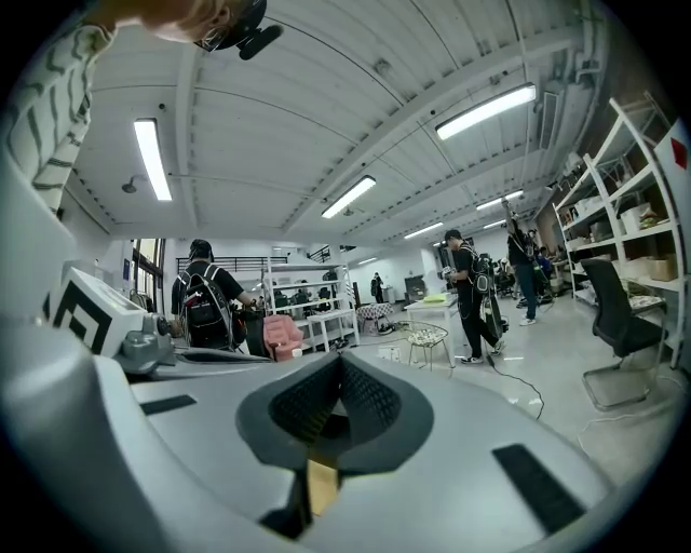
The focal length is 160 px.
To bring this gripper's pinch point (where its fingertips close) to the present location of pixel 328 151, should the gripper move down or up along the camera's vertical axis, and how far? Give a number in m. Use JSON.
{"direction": "up", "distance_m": 1.652}

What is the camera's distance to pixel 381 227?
4440 mm

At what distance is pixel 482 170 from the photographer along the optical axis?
6.936 ft

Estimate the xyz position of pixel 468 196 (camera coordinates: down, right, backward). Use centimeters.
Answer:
(-194.6, 307.9, -328.3)

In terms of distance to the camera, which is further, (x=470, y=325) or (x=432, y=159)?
(x=432, y=159)

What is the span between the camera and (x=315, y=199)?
2563 millimetres

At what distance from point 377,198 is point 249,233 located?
2.90 m

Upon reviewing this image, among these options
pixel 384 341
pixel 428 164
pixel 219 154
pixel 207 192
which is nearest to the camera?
pixel 219 154

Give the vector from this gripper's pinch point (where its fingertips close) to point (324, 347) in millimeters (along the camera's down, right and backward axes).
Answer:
(1413, -391, -3002)

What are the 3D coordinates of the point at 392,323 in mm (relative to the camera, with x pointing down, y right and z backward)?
(1187, 1156, -3760)

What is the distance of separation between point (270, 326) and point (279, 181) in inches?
94.58

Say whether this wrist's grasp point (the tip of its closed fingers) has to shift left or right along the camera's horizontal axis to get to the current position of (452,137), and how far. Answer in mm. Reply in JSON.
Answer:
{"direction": "right", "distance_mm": 1534}

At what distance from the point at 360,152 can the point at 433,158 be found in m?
1.30

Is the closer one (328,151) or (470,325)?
(470,325)

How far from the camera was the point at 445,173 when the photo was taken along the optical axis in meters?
2.47

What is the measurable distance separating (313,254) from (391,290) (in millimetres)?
2666

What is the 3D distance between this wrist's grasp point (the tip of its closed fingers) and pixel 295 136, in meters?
2.23

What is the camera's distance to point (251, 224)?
326.6cm

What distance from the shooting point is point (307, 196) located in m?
2.56

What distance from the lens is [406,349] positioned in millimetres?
2473

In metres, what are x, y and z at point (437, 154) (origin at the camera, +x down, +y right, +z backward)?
(-1.859, 1.457, -2.017)

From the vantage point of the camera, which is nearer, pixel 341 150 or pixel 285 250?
pixel 341 150

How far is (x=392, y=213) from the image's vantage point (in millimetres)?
3669

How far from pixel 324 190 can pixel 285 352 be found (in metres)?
2.54

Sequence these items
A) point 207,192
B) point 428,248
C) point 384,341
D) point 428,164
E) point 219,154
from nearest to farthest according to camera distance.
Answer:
point 219,154, point 207,192, point 428,164, point 384,341, point 428,248

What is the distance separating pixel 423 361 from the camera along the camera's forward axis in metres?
1.90

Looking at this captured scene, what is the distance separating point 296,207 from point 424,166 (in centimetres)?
246.9
